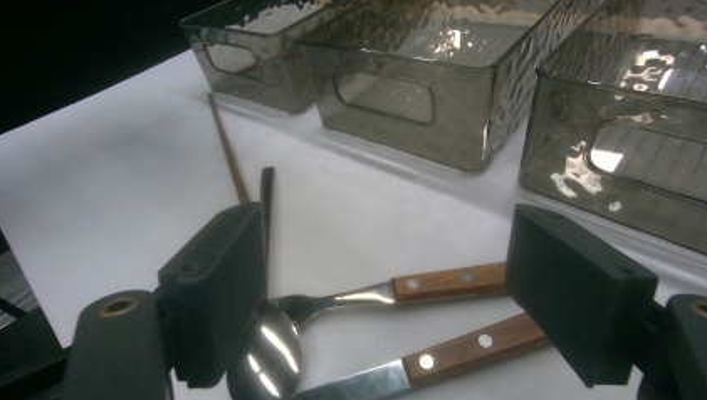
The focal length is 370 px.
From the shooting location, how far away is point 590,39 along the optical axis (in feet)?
0.753

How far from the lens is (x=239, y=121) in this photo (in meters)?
0.358

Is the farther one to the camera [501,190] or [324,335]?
[501,190]

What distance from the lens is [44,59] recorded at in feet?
1.811

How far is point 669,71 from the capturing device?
29.7cm

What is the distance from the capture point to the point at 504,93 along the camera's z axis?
0.222 metres

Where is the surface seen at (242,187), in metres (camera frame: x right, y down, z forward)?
(-0.085, -0.010, 0.280)

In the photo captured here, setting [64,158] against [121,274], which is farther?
[64,158]

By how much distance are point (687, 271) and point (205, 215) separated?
28.5 cm

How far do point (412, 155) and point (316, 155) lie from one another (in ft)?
0.252

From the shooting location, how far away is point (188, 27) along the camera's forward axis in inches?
14.37

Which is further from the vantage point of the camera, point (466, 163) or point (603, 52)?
point (603, 52)

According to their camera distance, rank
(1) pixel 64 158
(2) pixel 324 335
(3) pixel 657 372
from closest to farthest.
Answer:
(3) pixel 657 372 → (2) pixel 324 335 → (1) pixel 64 158

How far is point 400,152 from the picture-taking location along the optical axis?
280 millimetres

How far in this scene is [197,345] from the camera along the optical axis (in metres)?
0.066

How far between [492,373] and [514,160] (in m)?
0.148

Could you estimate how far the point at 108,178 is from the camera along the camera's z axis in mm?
322

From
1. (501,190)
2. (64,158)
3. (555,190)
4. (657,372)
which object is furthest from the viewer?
(64,158)

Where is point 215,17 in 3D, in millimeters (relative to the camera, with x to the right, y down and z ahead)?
(-153, -202, 402)

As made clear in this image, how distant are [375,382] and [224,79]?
13.45 inches

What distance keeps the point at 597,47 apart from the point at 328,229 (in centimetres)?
22.4

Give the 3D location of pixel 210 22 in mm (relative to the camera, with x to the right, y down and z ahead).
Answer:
(-157, -195, 398)
